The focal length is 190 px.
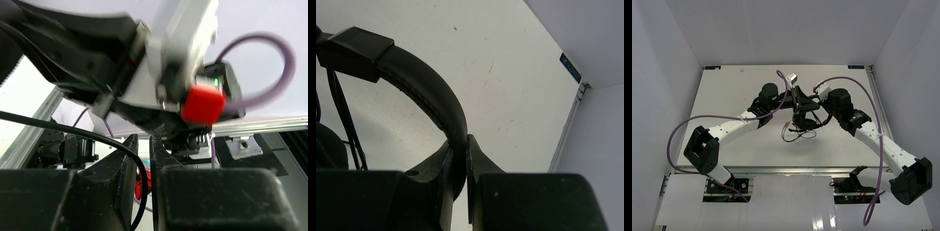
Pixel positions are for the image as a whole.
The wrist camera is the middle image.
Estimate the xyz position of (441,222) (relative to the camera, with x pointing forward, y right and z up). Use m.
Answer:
(0.066, -0.010, -0.037)

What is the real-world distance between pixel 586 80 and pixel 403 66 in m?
0.67

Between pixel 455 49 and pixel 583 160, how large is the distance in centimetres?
43.4

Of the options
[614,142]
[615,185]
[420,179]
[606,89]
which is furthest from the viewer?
[606,89]

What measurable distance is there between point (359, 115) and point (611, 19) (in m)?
0.57

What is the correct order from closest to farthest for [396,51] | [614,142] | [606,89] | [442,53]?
1. [396,51]
2. [442,53]
3. [614,142]
4. [606,89]

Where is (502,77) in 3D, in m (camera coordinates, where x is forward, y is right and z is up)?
(0.434, 0.075, 0.094)

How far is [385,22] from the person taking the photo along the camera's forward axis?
1.051 ft

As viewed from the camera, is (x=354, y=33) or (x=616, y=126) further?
(x=616, y=126)

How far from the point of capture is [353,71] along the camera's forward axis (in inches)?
3.32

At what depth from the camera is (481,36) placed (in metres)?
0.41

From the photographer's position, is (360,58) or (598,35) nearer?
(360,58)

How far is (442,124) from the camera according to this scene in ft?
0.32

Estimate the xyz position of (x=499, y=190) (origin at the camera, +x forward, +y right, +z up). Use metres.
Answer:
(0.034, 0.005, -0.013)

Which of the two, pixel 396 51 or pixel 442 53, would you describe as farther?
pixel 442 53

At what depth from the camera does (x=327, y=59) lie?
0.269 ft

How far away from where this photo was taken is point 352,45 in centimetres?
8.0

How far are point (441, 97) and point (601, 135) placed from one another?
552 millimetres

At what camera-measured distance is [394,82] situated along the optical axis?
3.44 inches

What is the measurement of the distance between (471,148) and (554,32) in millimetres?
550

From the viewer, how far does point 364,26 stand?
0.30 meters

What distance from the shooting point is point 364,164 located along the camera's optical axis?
288 mm

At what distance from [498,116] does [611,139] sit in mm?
309
